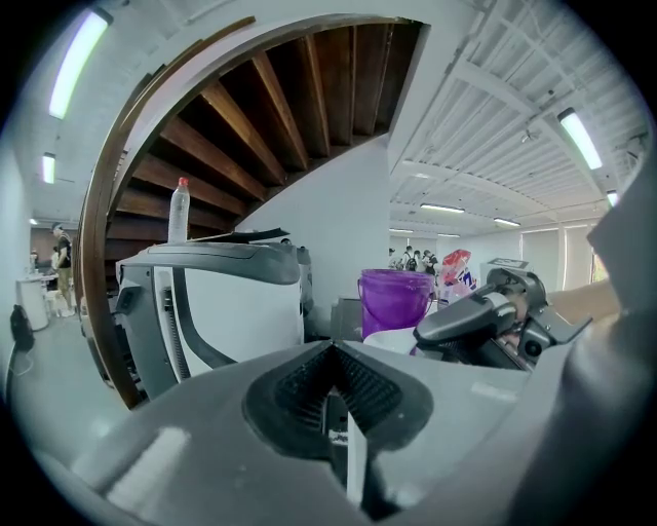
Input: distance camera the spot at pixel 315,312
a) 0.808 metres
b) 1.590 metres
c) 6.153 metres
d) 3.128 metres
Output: b
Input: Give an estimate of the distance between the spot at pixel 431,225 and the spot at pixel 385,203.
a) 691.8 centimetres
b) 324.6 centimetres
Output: b
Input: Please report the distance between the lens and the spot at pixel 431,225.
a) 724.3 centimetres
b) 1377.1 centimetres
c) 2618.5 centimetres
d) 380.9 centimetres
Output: d
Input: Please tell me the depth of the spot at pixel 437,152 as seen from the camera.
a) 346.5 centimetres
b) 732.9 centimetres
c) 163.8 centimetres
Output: c
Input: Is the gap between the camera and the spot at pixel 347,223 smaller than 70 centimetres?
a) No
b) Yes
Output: a
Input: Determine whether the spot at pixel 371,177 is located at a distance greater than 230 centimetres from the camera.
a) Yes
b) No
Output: b
